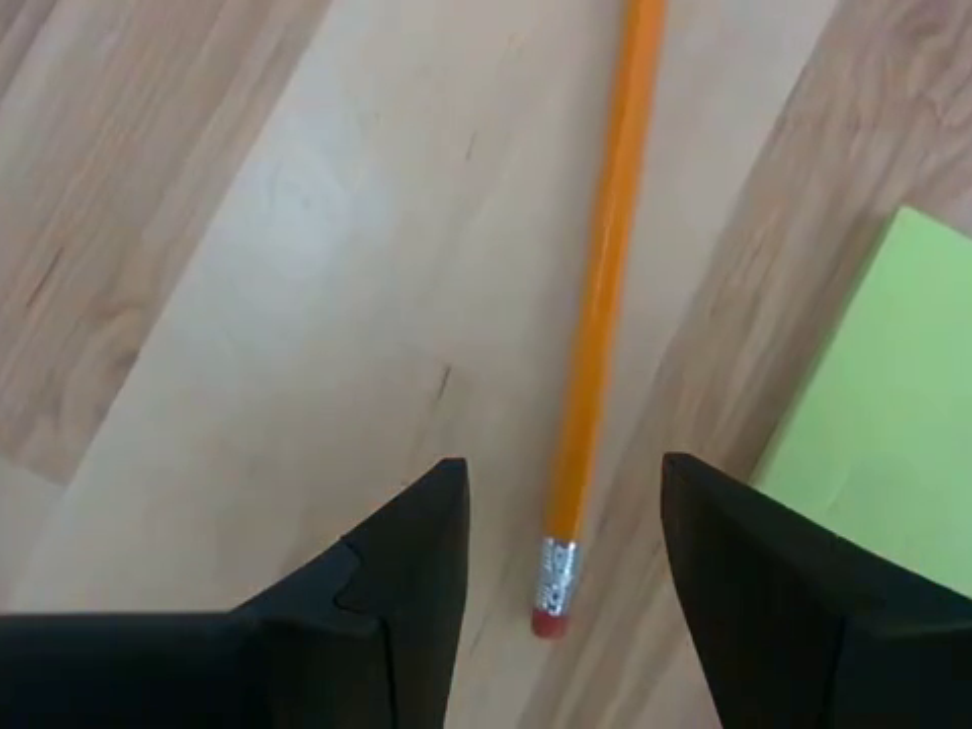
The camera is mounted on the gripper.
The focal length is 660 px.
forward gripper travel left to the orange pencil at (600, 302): 1.0 in
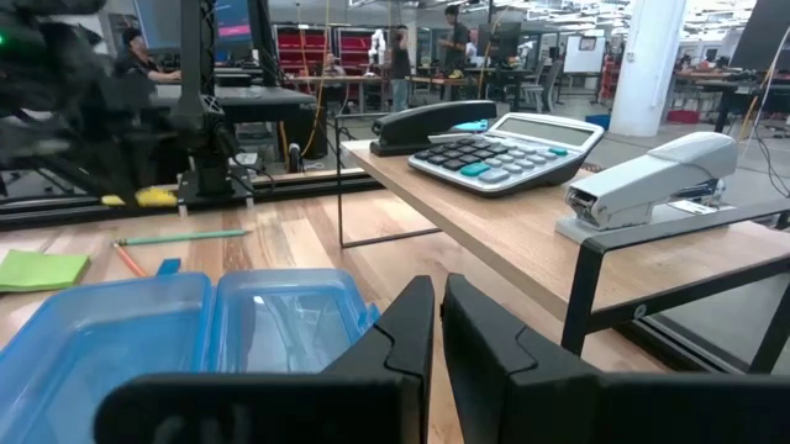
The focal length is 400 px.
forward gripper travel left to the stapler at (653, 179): 5.3 in
